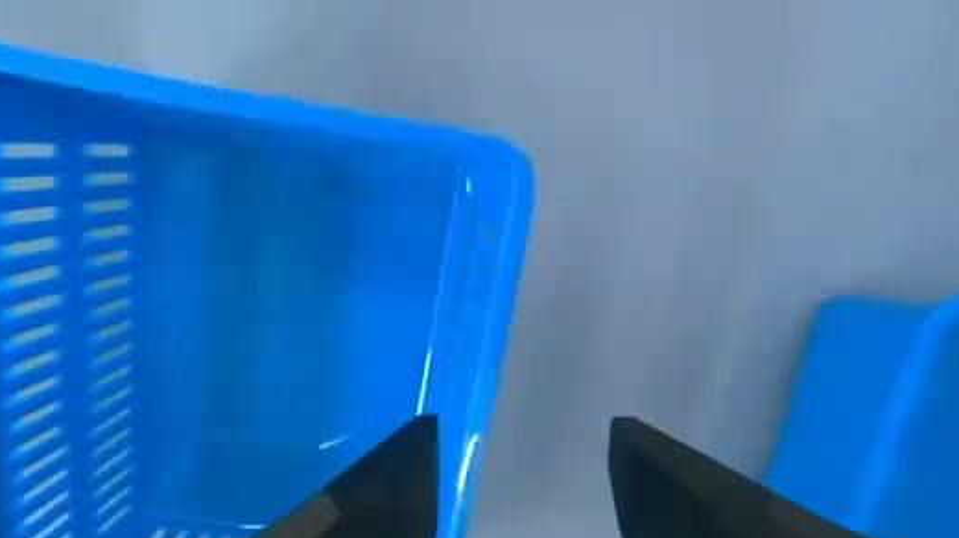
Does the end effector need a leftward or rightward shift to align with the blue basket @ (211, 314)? left
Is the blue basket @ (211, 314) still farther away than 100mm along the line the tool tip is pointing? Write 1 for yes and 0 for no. 0
